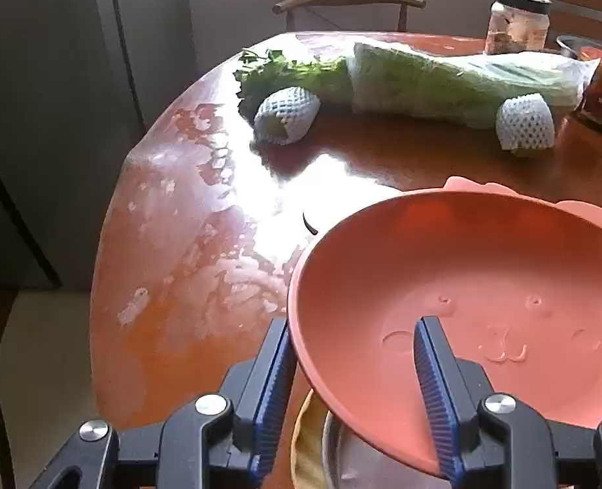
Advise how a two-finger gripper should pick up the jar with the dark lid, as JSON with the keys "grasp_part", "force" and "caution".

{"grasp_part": "sides of the jar body, below the lid", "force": "firm but moderate", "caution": "keep it upright and avoid knocking the things near it"}

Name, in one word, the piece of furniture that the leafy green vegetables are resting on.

Table

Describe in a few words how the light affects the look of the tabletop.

Bright, overexposed glare on it

Which one's further back, the spot at (307, 454) or the table at (180, 238)?

The table

